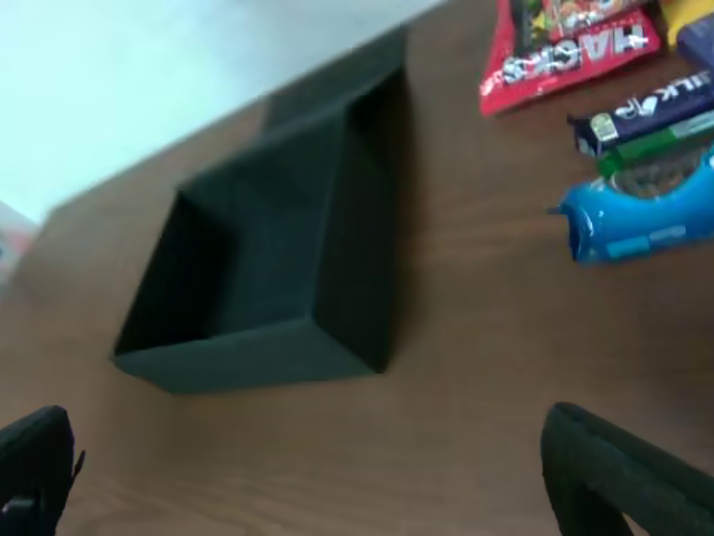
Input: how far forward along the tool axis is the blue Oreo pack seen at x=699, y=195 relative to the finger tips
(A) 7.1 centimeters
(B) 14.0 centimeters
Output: B
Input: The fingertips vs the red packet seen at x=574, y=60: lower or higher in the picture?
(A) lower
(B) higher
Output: A
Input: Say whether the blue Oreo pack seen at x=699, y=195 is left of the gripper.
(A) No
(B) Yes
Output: A
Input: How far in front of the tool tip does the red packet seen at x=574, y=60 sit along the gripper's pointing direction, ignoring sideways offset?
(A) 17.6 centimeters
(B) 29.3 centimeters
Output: B
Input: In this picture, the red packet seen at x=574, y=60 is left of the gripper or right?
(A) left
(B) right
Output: B
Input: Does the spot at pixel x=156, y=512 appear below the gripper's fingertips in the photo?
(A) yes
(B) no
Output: A
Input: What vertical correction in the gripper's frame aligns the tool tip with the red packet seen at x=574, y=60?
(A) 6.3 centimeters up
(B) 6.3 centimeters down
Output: A
